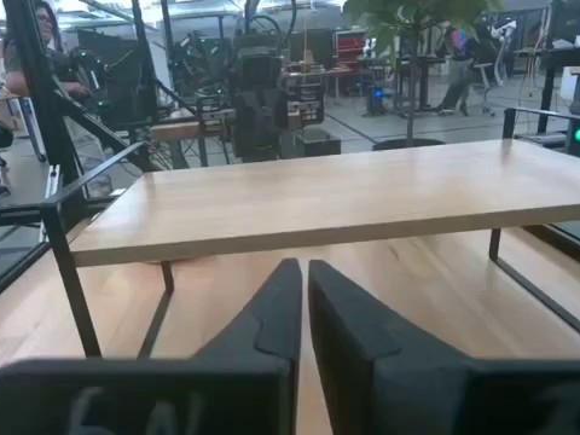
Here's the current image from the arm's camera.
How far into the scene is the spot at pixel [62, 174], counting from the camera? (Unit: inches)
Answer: 27.9 inches
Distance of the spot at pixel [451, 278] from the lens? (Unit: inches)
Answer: 17.9 inches
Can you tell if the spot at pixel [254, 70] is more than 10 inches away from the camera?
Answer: yes
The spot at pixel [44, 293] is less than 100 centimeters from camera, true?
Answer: yes
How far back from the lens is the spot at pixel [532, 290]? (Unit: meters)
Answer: 0.417 meters
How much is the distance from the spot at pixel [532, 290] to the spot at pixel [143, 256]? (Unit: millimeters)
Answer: 389 millimeters
